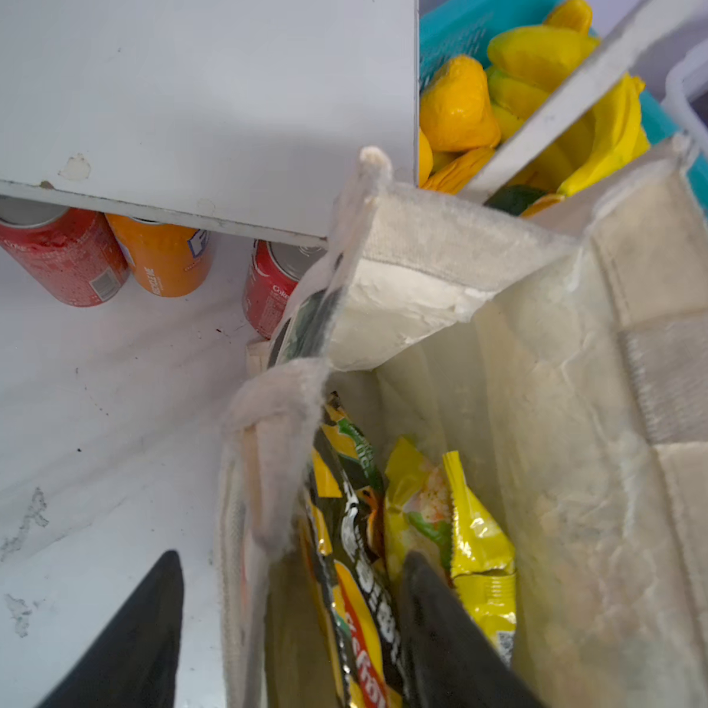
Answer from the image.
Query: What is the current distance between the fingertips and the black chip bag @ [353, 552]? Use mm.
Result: Estimated at 117 mm.
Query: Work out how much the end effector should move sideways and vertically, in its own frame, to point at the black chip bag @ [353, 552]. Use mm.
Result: The gripper should go 30 mm right and 86 mm down.
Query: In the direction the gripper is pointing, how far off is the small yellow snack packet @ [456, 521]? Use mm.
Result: Roughly 69 mm.
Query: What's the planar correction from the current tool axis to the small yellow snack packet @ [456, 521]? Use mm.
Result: Shift 76 mm right and 61 mm down.
